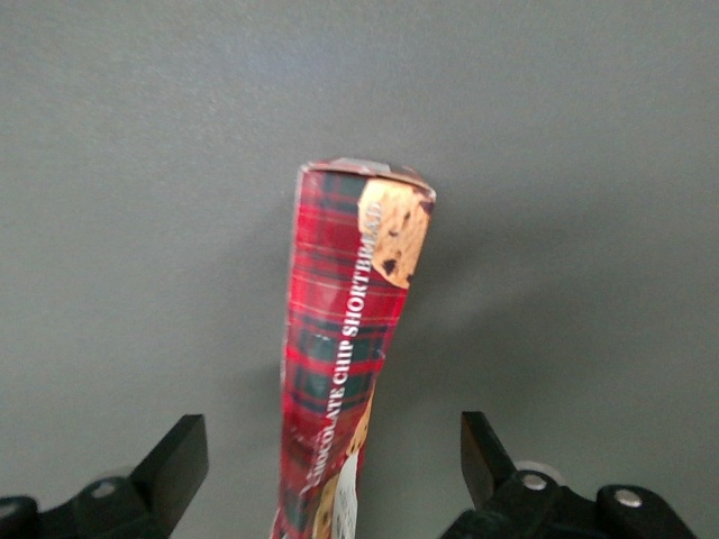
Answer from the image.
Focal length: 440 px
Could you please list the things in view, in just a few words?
Shortbread box, two black gripper fingers, grey surface
how far past the spot at column 174, row 432 is the spot at column 669, row 60, depth-wise
Measure in inches. Just the number.
2.5
is the spot at column 248, row 167 more distant from the lens than the box located at column 348, row 338
Answer yes or no.
yes
How far from the camera would you say the spot at column 143, row 164 is, in inches? Just the number.
7.7
Please estimate how far the spot at column 453, row 425 lies from the spot at column 174, row 432. Measure in inches. Just the number.
6.2
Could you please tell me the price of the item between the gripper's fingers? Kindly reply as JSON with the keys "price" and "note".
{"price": null, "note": "The price can't be told from this photo."}
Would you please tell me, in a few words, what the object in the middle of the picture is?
A box of chocolate chip shortbread
